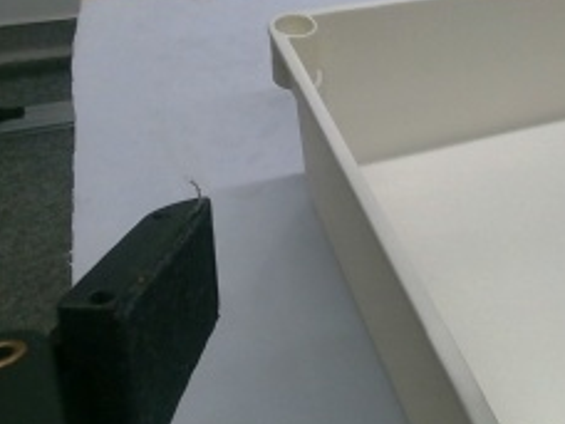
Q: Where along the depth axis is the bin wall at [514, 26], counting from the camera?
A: 24.2 cm
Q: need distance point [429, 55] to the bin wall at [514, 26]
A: 4.4 cm
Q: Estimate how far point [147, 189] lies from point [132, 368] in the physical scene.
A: 20.4 cm
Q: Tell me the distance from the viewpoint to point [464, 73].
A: 25.3 cm
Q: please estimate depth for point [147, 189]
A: 26.8 cm
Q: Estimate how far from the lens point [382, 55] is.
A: 23.6 cm
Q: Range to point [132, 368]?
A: 7.1 cm
